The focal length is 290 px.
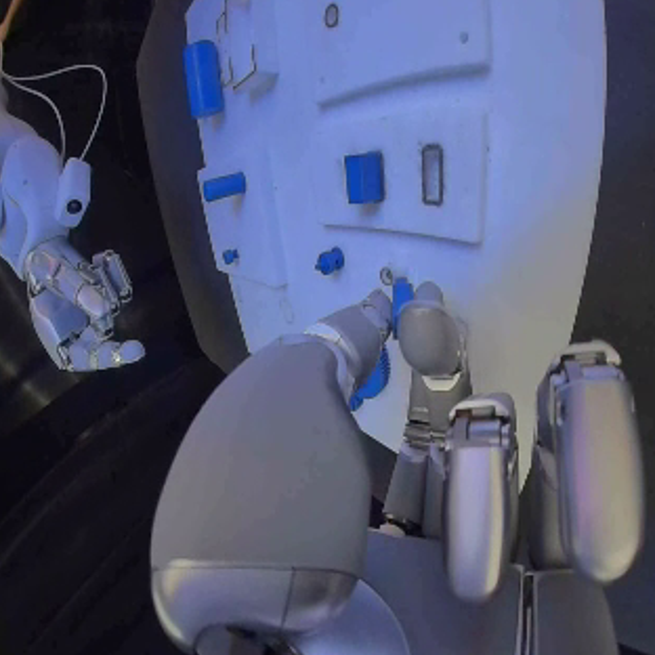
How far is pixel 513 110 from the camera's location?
10.1 centimetres

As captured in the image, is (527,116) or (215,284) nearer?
(527,116)

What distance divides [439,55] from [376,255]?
0.11 metres

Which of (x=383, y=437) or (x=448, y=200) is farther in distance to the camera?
(x=383, y=437)

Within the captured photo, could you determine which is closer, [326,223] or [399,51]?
[399,51]

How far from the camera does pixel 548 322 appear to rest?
0.12 m

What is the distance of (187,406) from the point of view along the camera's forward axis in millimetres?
928

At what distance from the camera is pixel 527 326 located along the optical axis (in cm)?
13.5

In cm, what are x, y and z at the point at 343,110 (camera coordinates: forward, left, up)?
(16.8, -0.7, 11.3)

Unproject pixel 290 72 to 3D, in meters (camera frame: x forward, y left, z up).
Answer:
(0.186, 0.032, 0.152)

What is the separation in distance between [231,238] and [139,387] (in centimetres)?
91.5

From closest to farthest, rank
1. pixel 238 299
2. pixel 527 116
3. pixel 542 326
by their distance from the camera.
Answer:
pixel 527 116 < pixel 542 326 < pixel 238 299

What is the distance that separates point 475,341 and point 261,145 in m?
0.22

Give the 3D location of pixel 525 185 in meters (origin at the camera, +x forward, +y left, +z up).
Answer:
(0.111, -0.092, 0.058)

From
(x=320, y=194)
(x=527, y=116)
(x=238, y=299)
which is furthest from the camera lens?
(x=238, y=299)

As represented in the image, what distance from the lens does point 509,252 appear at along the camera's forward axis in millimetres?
130

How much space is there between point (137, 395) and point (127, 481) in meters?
0.33

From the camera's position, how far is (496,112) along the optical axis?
0.11 metres

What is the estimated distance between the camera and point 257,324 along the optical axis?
38.9cm

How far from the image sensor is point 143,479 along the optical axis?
2.356 ft

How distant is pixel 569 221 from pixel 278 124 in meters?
0.21

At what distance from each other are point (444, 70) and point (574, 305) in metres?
0.12

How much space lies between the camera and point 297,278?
282mm
